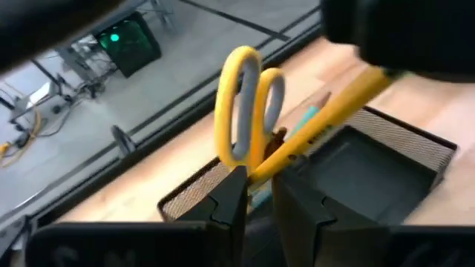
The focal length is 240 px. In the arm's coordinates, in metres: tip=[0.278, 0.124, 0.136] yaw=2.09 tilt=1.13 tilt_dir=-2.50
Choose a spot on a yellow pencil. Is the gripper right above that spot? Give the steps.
Yellow pencil: at (326, 122)
Spot straight below the gripper: below the picture
Gap right in the picture: about 0.026 m
Gap up in the picture: about -0.013 m, ignoring height (the point only appears above the landing spot because of the viewpoint)
Picture right, in the arm's axes = (cos(yaw), sin(yaw)) = (cos(2.09), sin(2.09)) = (-0.496, 0.868)
Picture up, in the arm's axes = (-sin(yaw), cos(yaw)) = (-0.868, -0.496)
Move = gap right * picture right + gap up * picture up = 0.026 * (-0.496, 0.868) + (-0.013) * (-0.868, -0.496) = (-0.002, 0.029) m
New position = tip + move = (0.278, 0.124) + (-0.002, 0.029) = (0.276, 0.153) m
Length of the move = sqrt((-0.002)^2 + 0.029^2) = 0.029 m
Lined up (within 0.02 m)? 0.029 >= 0.02, so no
